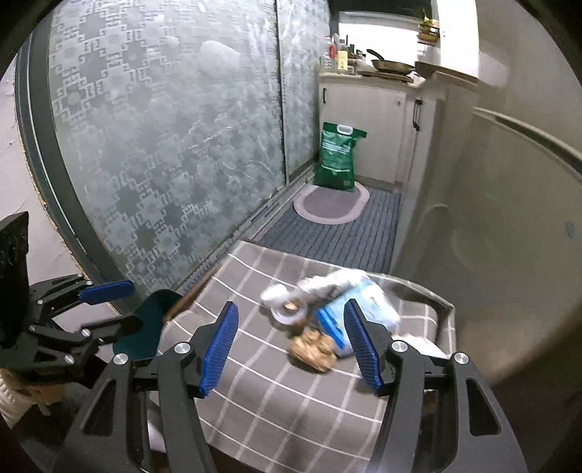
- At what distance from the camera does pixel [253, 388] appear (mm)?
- 167 millimetres
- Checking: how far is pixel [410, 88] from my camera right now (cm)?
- 88.1 centimetres
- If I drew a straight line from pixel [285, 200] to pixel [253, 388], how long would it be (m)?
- 1.084 metres
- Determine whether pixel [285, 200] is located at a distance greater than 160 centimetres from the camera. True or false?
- False
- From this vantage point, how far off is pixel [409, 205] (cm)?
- 65.2 centimetres
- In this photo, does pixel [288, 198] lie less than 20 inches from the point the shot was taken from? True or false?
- False
